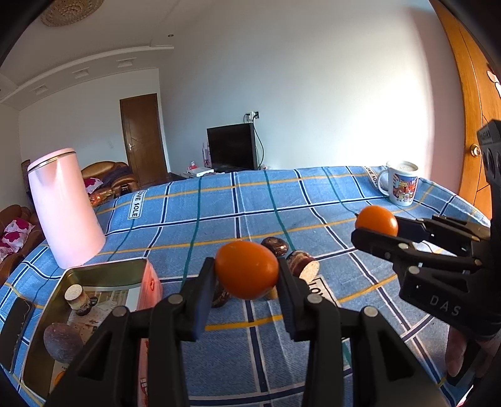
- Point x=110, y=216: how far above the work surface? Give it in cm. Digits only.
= 2
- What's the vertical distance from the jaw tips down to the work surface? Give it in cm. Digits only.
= 8
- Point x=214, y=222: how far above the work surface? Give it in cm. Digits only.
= 0
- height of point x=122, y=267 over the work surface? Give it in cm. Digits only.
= 3
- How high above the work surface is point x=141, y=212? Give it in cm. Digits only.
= 2
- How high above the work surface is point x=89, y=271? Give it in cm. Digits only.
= 3
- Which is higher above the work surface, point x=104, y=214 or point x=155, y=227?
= point x=104, y=214
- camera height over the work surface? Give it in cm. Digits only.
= 17
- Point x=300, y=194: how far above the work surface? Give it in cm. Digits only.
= 2
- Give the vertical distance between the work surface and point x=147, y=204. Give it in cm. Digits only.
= 3
